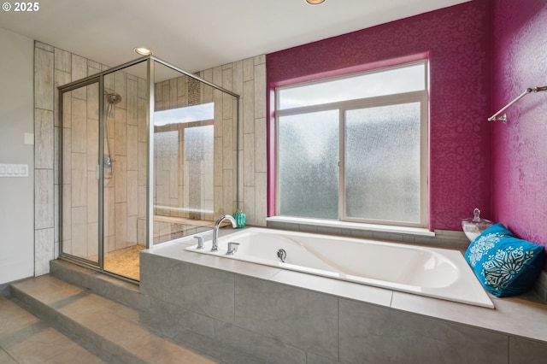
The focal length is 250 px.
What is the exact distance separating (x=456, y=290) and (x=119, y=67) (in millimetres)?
2883

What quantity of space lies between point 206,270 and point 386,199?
1710mm

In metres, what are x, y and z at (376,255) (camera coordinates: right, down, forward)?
(0.83, 0.59, 2.05)

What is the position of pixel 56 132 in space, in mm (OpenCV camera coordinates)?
(-2295, -530, 2693)

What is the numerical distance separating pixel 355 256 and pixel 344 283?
84 centimetres

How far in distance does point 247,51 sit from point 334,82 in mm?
1001

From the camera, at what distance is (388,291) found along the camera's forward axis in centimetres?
125

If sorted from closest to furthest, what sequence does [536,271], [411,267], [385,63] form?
[536,271] → [411,267] → [385,63]

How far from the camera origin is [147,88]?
206cm

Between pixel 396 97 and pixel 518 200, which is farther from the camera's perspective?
pixel 396 97

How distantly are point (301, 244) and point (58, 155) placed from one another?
2.71 m

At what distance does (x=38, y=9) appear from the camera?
2055 mm

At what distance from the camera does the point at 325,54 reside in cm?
253

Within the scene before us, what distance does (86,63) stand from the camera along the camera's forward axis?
2.93 metres

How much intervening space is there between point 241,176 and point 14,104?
7.35 ft

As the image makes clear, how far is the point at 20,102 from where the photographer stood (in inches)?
95.4

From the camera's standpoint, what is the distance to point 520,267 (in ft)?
3.87

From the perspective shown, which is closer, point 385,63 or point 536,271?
point 536,271

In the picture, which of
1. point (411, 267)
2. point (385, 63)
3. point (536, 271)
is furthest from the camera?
point (385, 63)

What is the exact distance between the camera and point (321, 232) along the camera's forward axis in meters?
2.50

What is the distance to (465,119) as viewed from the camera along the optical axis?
2.00 m

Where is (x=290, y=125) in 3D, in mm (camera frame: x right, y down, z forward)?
(189, -644, 2883)

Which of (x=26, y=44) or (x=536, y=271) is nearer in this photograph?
(x=536, y=271)
